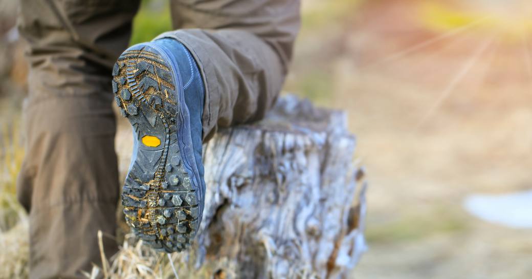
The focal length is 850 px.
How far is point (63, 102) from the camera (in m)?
1.44
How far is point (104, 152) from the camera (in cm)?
145.3
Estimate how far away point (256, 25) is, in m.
1.42
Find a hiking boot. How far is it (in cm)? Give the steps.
Pixel: (161, 142)
Opposite edges: (157, 40), (168, 251)
Apparent size = √((168 − 157)² + (251 − 40)²) = 211 px
True size ≈ 29.0 cm
Distance from the camera = focal length × true size / apparent size = 850 × 29.0 / 211 = 116.8 cm
